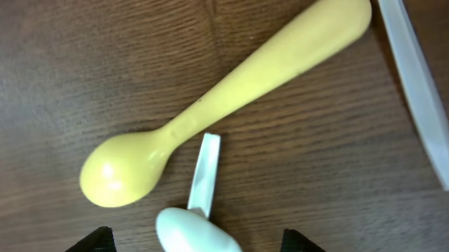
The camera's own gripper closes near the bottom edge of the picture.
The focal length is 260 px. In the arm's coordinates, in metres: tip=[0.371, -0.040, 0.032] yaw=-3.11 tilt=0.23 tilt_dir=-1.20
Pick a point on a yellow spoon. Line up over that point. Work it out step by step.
Yellow spoon: pixel (123, 166)
Where the gripper would land: (203, 196)
Offset right in the image ≈ -0.039 m
Offset up in the image ≈ 0.016 m
Image right, in the arm's axes = (cos(yaw), sin(yaw)) = (cos(-3.11), sin(-3.11)) = (-1.000, -0.032)
Image up, in the arm's axes = (-sin(yaw), cos(yaw)) = (0.032, -1.000)
Move = offset right · image right + offset up · image up = -0.039 · (-1.000, -0.032) + 0.016 · (0.032, -1.000) = (0.040, -0.015) m
New position = tip + move = (0.371, -0.040) + (0.040, -0.015) = (0.411, -0.055) m
Length of the move = √(0.040² + (-0.015)²) = 0.043 m
Lined up before moving (within 0.02 m)? 0.043 ≥ 0.02, so no
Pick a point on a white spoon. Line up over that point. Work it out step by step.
White spoon: pixel (203, 251)
Where the gripper would land: (203, 196)
Offset right in the image ≈ 0.001 m
Offset up in the image ≈ -0.025 m
Image right, in the arm's axes = (cos(yaw), sin(yaw)) = (cos(-3.11), sin(-3.11)) = (-1.000, -0.032)
Image up, in the arm's axes = (-sin(yaw), cos(yaw)) = (0.032, -1.000)
Move = offset right · image right + offset up · image up = 0.001 · (-1.000, -0.032) + (-0.025) · (0.032, -1.000) = (-0.002, 0.025) m
New position = tip + move = (0.371, -0.040) + (-0.002, 0.025) = (0.369, -0.015) m
Length of the move = √((-0.002)² + 0.025²) = 0.025 m
Lined up before moving (within 0.02 m)? 0.025 ≥ 0.02, so no
